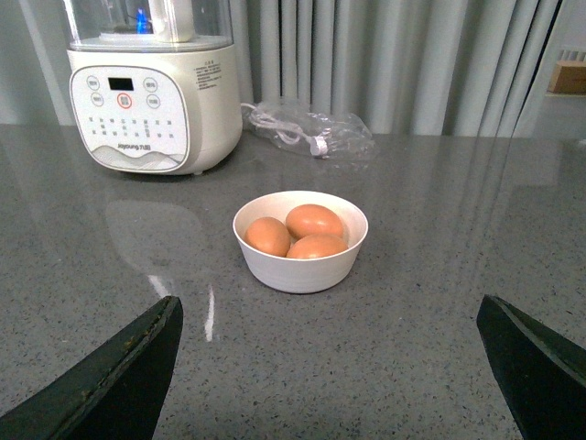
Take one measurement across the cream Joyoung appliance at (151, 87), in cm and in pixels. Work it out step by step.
Actual span ≈ 21.5 cm
Endpoints: (70, 87), (237, 87)
Apparent span = 237 - 70 = 167 px
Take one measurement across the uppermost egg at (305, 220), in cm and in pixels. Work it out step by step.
Actual span ≈ 5.3 cm
Endpoints: (286, 221), (341, 220)
Apparent span = √((341 - 286)² + (221 - 220)²) = 55 px
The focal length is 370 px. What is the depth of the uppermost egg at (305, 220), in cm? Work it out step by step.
Depth = focal length · actual span / apparent span = 370 · 5.3 / 55 = 35.7 cm
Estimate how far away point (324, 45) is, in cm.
64.2
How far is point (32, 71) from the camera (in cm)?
73.6
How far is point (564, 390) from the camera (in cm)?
7.1
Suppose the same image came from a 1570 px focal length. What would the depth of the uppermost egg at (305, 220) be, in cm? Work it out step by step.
Depth = focal length · actual span / apparent span = 1570 · 5.3 / 55 = 151.3 cm
